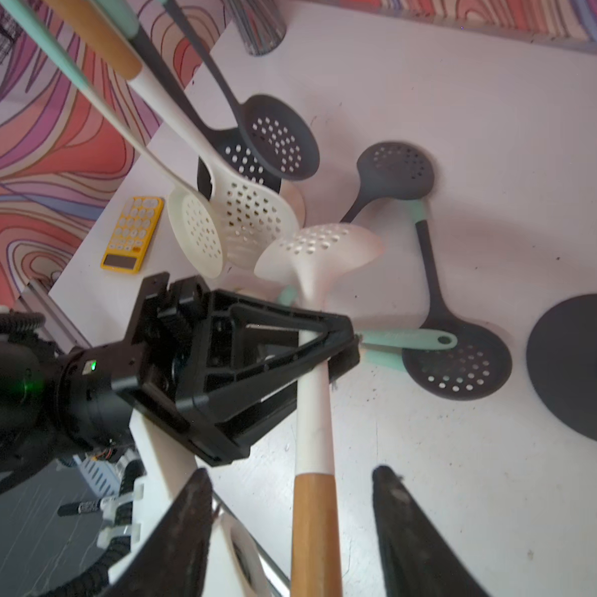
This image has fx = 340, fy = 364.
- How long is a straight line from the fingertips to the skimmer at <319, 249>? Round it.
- 14 cm
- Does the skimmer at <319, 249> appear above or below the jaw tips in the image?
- above
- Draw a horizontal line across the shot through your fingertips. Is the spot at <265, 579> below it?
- yes
